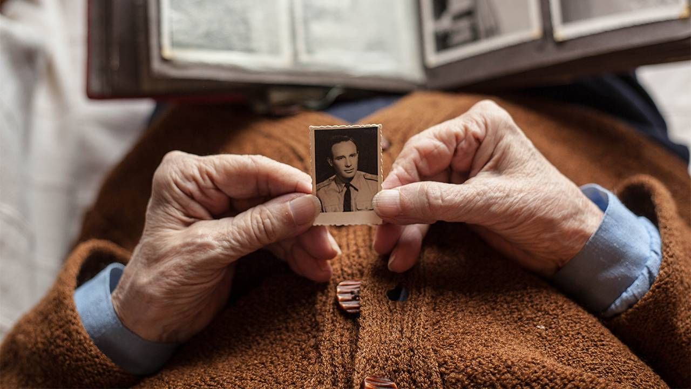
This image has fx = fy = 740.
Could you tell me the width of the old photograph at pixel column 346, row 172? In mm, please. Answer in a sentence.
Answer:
The span of the old photograph at pixel column 346, row 172 from edge to edge is 42 mm.
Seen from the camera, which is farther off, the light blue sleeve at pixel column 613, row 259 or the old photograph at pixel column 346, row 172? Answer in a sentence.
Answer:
Out of the light blue sleeve at pixel column 613, row 259 and the old photograph at pixel column 346, row 172, the one further from the camera is the light blue sleeve.
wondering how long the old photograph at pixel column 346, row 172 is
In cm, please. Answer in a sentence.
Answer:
In real life, the old photograph at pixel column 346, row 172 is about 5.9 cm long.
